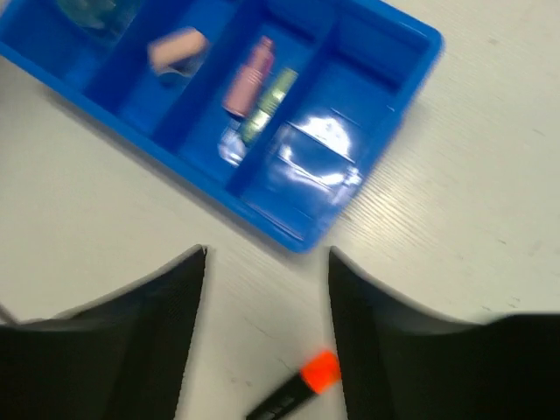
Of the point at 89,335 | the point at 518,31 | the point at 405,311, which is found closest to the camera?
the point at 89,335

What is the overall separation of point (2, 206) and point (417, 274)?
1.479 feet

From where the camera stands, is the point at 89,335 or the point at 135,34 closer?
the point at 89,335

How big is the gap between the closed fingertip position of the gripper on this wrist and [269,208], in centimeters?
19.2

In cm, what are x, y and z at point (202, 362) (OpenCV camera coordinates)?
(-7.7, 14.7, 34.0)

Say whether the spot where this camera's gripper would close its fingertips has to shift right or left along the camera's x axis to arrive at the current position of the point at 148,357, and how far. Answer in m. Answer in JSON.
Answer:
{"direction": "left", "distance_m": 0.026}

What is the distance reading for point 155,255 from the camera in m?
0.35

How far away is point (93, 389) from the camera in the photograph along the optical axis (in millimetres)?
62

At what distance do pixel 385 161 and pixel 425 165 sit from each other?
0.04 meters

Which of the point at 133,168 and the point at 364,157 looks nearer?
the point at 364,157

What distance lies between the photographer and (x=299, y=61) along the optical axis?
1.137ft

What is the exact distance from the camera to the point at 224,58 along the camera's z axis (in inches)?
13.02

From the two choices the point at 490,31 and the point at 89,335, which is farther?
the point at 490,31

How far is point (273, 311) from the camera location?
0.34 m

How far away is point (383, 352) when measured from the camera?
0.226ft

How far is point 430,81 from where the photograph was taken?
1.093 feet

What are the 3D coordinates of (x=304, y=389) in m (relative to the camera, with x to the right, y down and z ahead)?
(0.023, 0.159, 0.311)

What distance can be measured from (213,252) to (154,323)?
10.31 inches

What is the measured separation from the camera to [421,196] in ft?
1.07

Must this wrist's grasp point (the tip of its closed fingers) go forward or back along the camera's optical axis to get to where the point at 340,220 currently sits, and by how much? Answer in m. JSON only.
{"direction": "forward", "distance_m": 0.185}

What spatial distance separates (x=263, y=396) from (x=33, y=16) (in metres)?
0.42

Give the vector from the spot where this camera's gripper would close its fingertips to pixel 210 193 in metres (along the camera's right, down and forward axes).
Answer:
(-0.048, -0.033, 0.116)

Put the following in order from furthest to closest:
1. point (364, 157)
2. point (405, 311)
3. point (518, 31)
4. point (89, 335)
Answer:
point (518, 31) > point (364, 157) > point (405, 311) > point (89, 335)

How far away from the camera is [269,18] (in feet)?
1.16

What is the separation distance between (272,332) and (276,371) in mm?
38

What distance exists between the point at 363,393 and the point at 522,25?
393 millimetres

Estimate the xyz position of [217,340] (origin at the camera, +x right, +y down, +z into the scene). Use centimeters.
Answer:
(-6.2, 12.5, 34.0)
